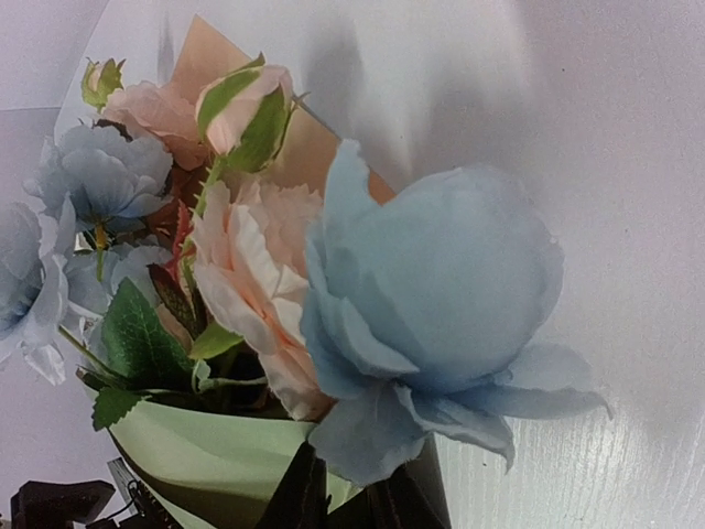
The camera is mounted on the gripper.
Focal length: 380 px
1. Do you think point [294, 212] or point [104, 179] is closer to the camera?
(1) point [294, 212] (2) point [104, 179]
(1) point [294, 212]
2. How far do you reckon the flowers seen at [275, 254] is from point [349, 274]?
(1) 2.5 cm (2) 1.2 cm (3) 0.6 cm
(1) 2.5 cm
3. Compare the depth of point [54, 41] and point [585, 19]; which is closer to the camera?
(1) point [585, 19] (2) point [54, 41]
(1) point [585, 19]
4. How far off is the flowers seen at [275, 254] from whoever took this picture?
(1) 16.5 cm (2) 33.0 cm (3) 4.1 cm (4) 8.2 cm
(4) 8.2 cm
5. Give the 3D distance separating point [294, 212] and point [54, 41].
(1) 35.0 cm (2) 59.3 cm
(2) 59.3 cm
